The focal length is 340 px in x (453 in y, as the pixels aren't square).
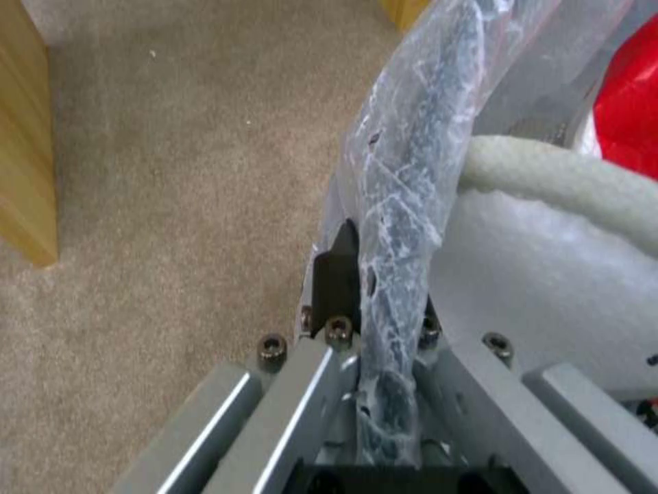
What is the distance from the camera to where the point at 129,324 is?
0.40 m

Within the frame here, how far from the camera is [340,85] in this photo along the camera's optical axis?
58.5 centimetres

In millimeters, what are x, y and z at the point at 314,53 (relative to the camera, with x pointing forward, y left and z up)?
(618, 30, 270)

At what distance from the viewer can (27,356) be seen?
1.246 ft

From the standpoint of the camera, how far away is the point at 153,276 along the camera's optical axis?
42.6cm

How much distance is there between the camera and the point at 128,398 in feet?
1.19

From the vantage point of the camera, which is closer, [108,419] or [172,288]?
[108,419]

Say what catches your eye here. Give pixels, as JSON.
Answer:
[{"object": "white slipper", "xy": [548, 274]}, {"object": "crinkled plastic bag liner", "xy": [405, 186]}]

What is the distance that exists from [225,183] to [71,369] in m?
0.25

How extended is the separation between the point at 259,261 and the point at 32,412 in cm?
27.2

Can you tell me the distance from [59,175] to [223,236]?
264 millimetres

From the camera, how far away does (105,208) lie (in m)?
0.47

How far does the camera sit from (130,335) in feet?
1.29

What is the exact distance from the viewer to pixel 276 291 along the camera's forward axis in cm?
42.3

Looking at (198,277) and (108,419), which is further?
(198,277)

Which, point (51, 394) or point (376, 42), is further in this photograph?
point (376, 42)

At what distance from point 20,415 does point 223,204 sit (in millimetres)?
284

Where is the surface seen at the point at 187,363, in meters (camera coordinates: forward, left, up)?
(0.382, 0.164, -0.100)
